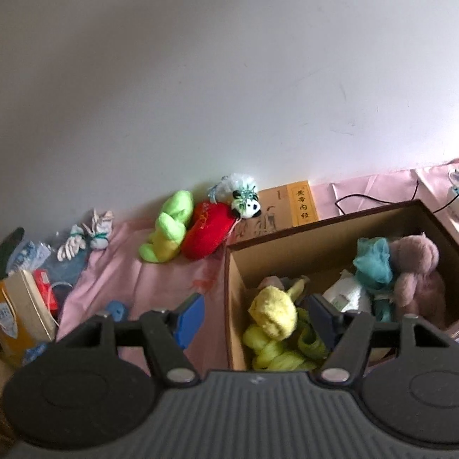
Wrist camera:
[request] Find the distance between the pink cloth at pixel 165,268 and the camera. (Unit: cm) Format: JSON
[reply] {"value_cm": 56.0}
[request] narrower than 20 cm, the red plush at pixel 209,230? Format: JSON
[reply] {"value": true}
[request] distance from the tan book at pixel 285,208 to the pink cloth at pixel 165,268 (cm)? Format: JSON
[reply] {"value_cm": 30.2}
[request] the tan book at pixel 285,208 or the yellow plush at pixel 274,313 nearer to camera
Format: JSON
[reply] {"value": "yellow plush"}
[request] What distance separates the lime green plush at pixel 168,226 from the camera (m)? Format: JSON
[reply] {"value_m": 0.513}
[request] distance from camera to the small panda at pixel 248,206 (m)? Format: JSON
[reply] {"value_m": 0.576}
